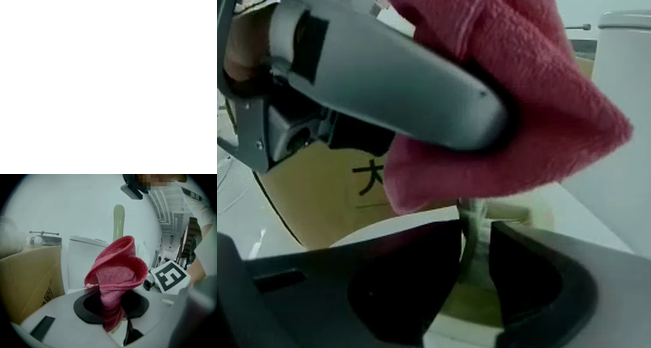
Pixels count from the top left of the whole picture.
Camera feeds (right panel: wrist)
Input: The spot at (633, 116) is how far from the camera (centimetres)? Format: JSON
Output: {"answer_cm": 13.7}
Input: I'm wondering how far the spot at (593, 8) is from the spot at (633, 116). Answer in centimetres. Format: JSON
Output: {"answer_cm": 42.0}
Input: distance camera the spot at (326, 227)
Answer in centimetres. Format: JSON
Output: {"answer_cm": 41.1}
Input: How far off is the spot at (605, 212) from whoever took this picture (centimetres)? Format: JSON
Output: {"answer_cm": 21.5}
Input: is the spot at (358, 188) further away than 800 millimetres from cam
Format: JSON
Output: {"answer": false}
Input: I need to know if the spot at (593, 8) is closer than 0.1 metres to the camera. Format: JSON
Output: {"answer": false}
